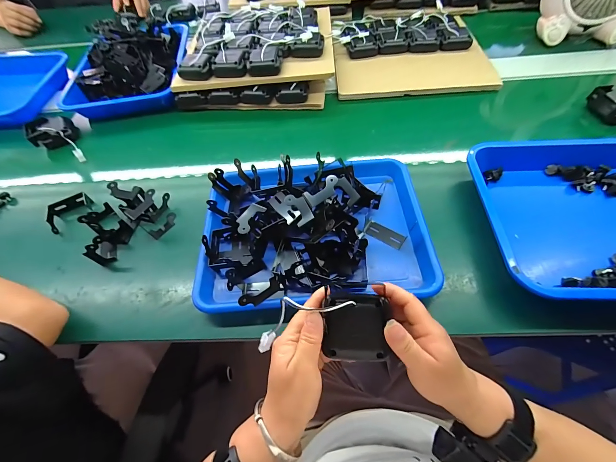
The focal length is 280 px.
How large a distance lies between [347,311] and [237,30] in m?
0.686

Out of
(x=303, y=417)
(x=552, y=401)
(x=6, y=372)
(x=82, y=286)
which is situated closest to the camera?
(x=303, y=417)

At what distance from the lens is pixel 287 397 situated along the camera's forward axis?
0.829ft

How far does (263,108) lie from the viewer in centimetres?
63.2

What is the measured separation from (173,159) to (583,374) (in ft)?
4.033

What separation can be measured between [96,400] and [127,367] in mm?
65

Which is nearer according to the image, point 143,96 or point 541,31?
point 143,96

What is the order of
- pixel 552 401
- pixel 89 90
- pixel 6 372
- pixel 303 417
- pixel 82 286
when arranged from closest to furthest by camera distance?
pixel 303 417
pixel 6 372
pixel 82 286
pixel 89 90
pixel 552 401

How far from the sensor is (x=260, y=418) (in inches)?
10.44

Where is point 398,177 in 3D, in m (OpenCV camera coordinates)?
(0.152, -0.091, 0.471)

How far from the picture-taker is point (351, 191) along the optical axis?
0.403 metres

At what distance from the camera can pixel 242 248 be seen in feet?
1.429

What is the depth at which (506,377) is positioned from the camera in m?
0.980

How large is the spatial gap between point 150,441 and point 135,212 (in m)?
0.369

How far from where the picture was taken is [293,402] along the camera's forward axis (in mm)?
254

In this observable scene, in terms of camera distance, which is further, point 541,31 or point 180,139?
point 541,31

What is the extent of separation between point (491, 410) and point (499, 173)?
1.193 ft

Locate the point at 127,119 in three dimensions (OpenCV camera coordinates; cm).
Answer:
(-42.8, -26.5, 66.4)

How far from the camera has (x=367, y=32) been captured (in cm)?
68.2

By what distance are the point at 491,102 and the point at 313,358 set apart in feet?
3.179

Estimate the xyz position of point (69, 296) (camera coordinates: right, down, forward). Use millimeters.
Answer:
(-346, 96, 406)

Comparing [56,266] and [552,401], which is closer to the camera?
[56,266]

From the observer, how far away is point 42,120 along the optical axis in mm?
627
